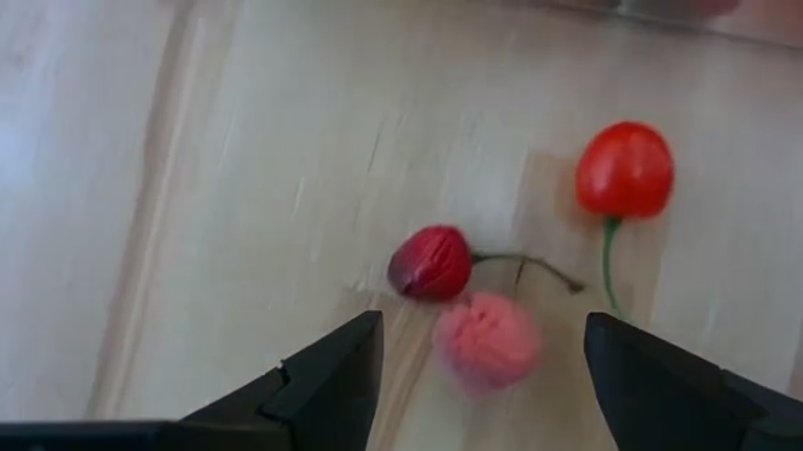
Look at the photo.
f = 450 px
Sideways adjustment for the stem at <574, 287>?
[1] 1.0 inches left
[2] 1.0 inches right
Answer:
[2]
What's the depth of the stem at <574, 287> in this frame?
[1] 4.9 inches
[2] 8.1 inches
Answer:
[1]
